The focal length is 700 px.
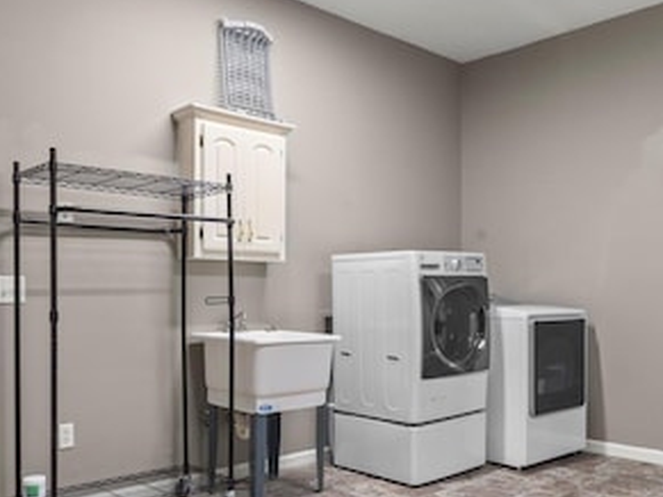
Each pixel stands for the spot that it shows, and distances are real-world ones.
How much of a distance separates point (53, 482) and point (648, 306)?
3.69m

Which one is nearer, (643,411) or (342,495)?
(342,495)

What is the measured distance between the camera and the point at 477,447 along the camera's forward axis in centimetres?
423

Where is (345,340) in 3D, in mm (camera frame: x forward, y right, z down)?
(4332, 87, 583)

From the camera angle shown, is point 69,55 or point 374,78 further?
point 374,78

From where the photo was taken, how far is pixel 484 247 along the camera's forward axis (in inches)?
217

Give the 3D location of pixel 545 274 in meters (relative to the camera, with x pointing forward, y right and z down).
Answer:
(5.11, 1.56, 0.20)

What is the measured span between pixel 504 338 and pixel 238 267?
1695 mm

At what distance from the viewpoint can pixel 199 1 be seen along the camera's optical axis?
4.11m

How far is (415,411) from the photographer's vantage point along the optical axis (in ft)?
12.8

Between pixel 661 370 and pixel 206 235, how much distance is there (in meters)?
2.99

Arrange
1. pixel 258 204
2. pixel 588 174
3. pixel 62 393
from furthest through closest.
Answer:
pixel 588 174
pixel 258 204
pixel 62 393

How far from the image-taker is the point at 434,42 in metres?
5.33

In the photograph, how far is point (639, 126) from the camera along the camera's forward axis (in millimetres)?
4687

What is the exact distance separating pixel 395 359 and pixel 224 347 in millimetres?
995

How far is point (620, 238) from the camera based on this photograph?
4.72 metres

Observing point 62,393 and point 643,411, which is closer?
point 62,393

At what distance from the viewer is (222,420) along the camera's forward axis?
4.02 meters

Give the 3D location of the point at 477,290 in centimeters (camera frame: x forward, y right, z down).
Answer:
(429, 89, 27)

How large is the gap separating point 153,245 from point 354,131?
1.75m

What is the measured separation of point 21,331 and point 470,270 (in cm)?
251

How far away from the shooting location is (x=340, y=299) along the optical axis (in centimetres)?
437

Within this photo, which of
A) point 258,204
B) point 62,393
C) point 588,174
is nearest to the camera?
point 62,393
